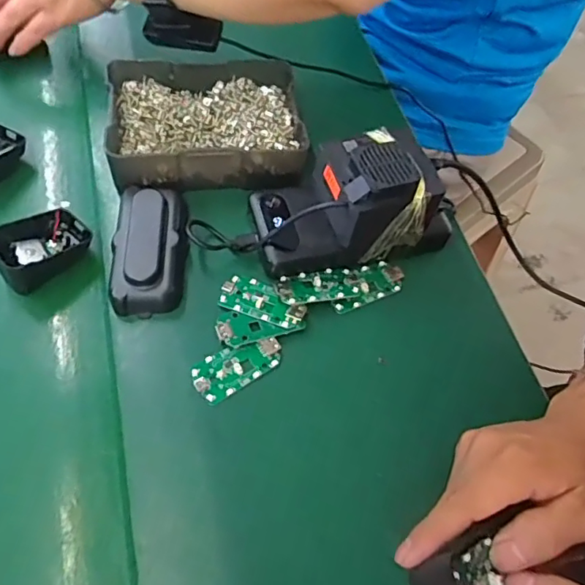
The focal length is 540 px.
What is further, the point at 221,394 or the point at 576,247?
the point at 576,247

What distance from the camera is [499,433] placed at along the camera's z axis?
1.015 feet

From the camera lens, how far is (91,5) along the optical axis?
0.468m

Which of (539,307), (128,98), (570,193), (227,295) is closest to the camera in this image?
(227,295)

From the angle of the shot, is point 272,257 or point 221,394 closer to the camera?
point 221,394

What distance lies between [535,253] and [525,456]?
1.171 metres

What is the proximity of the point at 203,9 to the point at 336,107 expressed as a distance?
151mm

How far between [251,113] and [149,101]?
91 mm

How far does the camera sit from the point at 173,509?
331 mm

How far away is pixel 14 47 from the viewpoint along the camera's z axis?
0.488m

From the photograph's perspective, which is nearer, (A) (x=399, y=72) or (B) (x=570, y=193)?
(A) (x=399, y=72)

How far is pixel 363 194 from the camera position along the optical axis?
0.373 meters

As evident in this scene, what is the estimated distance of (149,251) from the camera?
387 mm

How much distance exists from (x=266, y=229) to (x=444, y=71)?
330 millimetres

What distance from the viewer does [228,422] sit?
14.20 inches

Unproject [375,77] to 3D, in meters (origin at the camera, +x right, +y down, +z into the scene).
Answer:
(0.095, -0.245, 0.615)

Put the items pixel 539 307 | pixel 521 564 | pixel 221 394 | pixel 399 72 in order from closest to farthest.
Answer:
1. pixel 521 564
2. pixel 221 394
3. pixel 399 72
4. pixel 539 307

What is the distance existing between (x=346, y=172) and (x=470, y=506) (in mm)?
231

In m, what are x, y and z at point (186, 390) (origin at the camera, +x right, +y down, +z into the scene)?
(-0.072, 0.066, 0.364)

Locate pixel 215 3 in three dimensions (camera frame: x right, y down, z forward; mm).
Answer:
(-64, -239, 446)

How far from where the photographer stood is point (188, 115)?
478 mm

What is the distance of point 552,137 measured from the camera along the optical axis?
61.86 inches

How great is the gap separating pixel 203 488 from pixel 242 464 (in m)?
0.029
